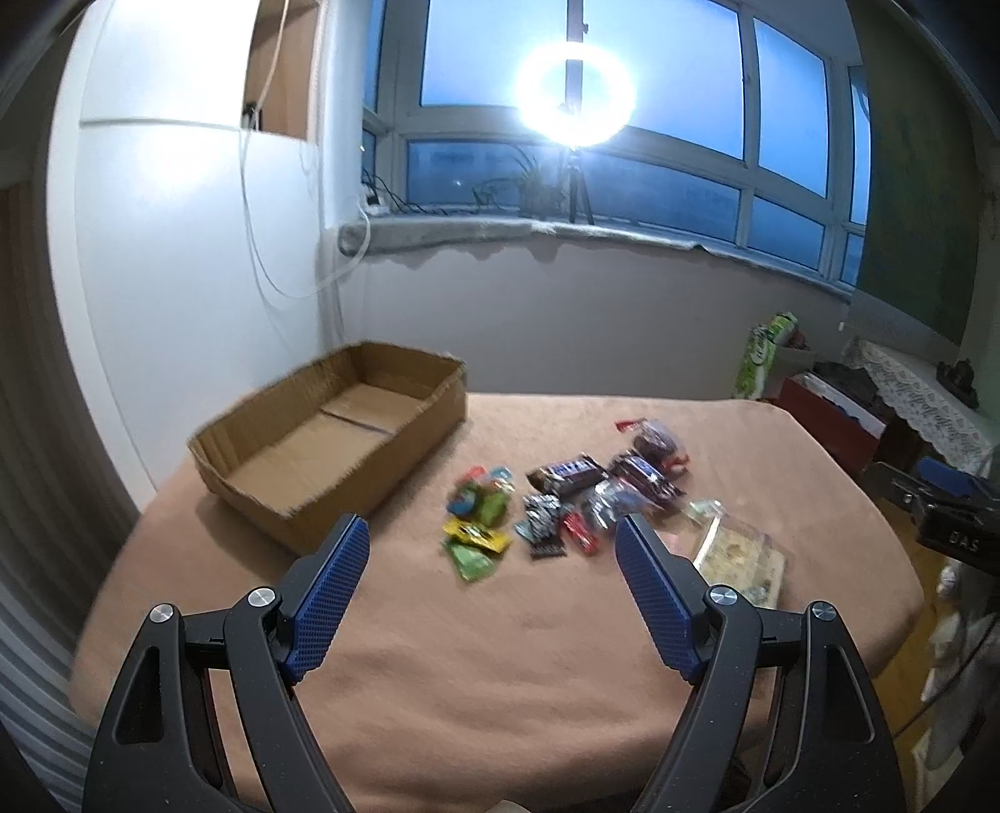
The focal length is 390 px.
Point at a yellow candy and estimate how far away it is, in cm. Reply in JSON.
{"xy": [467, 531], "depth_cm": 28.0}
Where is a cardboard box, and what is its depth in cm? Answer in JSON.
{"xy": [324, 441], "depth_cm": 37.7}
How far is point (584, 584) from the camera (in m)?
0.252
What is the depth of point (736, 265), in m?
0.779
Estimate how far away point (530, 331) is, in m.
0.861
